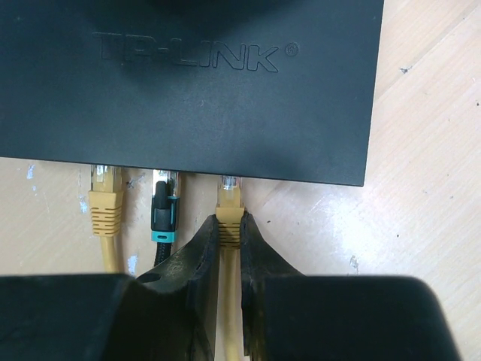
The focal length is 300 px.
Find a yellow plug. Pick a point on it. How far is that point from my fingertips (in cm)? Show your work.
Where the fingertips would meet: pixel (231, 221), depth ≈ 14.9 cm
Yellow plug: pixel (106, 195), depth ≈ 13.4 cm
Forward = object depth − fingertip depth = 13.4 − 14.9 = -1.5 cm
Right of the fingertips ≈ -5.6 cm
Down from the fingertips ≈ -1.3 cm
Total distance = √(forward² + right² + down²) = √((-1.5)² + (-5.6)² + (-1.3)²) = 5.9 cm
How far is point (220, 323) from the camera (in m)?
0.079
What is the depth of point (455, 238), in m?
0.148
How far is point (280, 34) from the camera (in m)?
0.116
